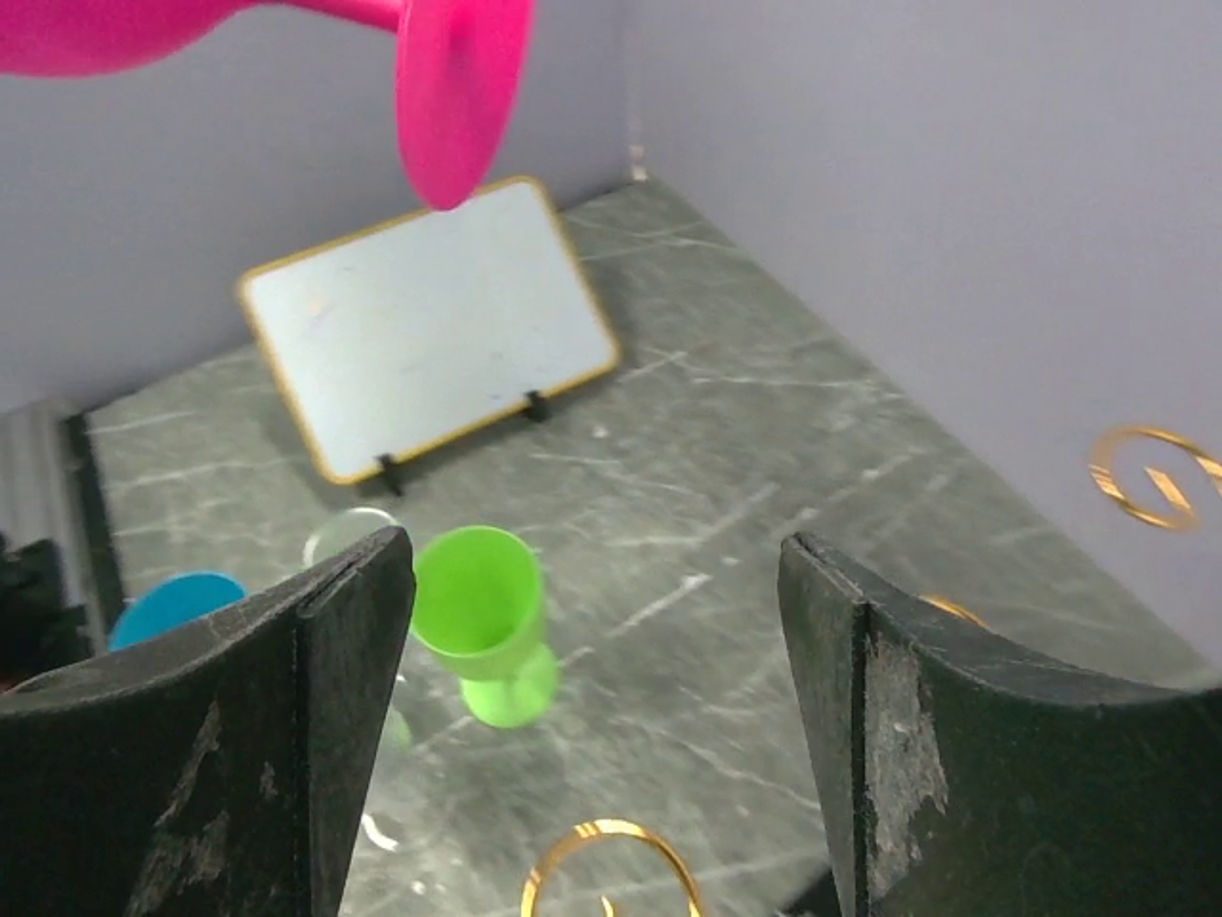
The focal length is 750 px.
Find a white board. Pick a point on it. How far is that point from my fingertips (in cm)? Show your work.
Where the fingertips would meet: pixel (609, 538), depth ≈ 14.9 cm
White board: pixel (405, 333), depth ≈ 69.6 cm
Forward = object depth - fingertip depth = 69.6 - 14.9 = 54.7 cm
Right of the fingertips ≈ -20.1 cm
Down from the fingertips ≈ -12.8 cm
Straight-line distance = √(forward² + right² + down²) = √(54.7² + (-20.1)² + (-12.8)²) = 59.7 cm
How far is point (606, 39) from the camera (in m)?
0.843
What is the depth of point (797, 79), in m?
0.661
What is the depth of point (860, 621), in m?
0.099
